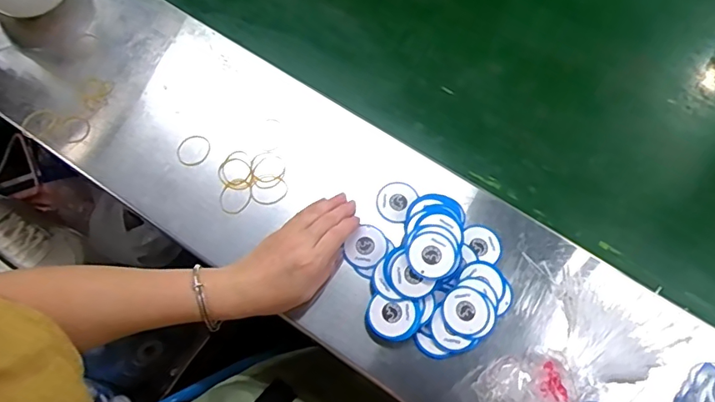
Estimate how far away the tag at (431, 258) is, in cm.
51.3
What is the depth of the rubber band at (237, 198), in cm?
55.9
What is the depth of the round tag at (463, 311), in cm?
51.2
